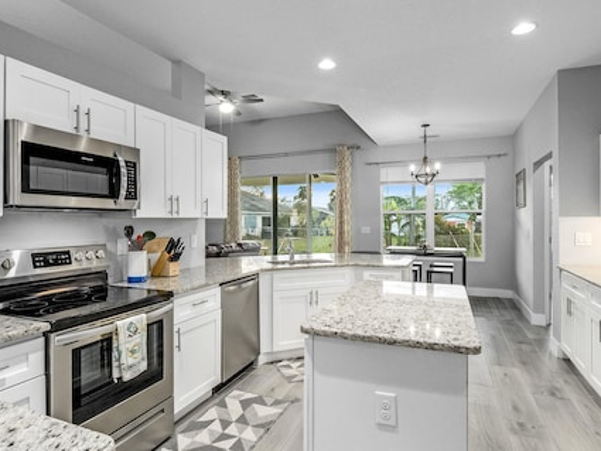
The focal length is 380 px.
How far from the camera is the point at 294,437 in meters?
2.36

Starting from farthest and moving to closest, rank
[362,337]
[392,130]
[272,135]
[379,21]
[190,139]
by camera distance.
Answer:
[272,135]
[392,130]
[190,139]
[379,21]
[362,337]

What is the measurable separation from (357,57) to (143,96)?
71.5 inches

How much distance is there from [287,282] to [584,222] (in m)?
2.78

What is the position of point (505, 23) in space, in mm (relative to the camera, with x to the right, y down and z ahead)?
(1458, -1443, 2662)

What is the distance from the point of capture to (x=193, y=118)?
137 inches

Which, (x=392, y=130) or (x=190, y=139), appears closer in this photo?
(x=190, y=139)

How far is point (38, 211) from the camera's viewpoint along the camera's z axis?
2.22 meters

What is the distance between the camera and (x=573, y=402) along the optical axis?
2815 millimetres

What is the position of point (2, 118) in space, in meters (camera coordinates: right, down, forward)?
(-1.44, -0.52, 1.82)

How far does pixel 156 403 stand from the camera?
2230mm

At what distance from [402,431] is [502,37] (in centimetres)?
289

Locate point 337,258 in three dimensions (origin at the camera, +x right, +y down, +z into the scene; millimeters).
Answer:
(405, 350, 4244)

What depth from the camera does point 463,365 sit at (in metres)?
1.42

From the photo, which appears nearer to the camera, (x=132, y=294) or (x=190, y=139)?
(x=132, y=294)

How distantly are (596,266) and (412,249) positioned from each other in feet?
9.65

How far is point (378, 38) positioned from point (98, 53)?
2.52m

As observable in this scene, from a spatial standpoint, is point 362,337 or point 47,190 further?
point 47,190

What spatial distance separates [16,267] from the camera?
2051 mm

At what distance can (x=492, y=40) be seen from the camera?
9.63 ft

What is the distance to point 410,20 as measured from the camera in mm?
2640

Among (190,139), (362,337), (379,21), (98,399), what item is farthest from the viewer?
(190,139)

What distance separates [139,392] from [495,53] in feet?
11.9
